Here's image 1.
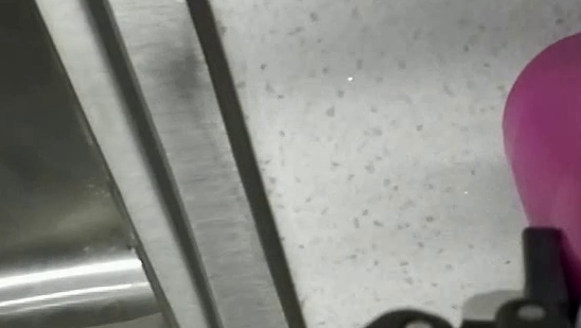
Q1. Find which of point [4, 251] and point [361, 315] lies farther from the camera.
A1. point [4, 251]

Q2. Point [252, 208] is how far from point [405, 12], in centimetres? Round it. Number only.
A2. 9

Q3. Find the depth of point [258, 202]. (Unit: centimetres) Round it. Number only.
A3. 28

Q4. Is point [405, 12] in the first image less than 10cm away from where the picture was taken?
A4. No

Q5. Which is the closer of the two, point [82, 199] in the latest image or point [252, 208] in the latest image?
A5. point [252, 208] in the latest image

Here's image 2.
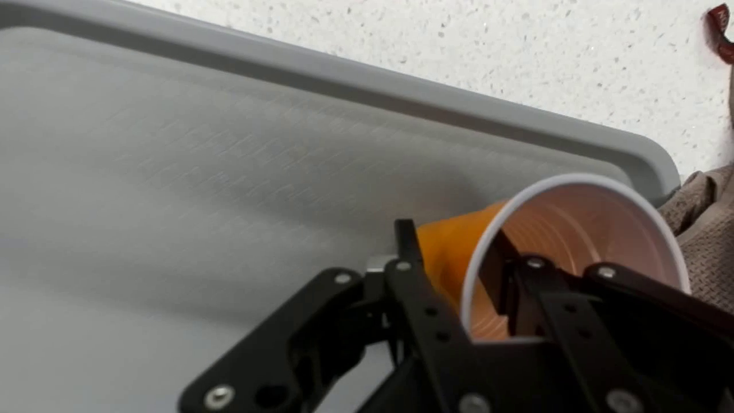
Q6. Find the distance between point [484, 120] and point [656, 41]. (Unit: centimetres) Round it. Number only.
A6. 11

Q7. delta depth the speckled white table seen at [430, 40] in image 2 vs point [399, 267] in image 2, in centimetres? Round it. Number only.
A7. 9

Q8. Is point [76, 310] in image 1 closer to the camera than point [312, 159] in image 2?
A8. No

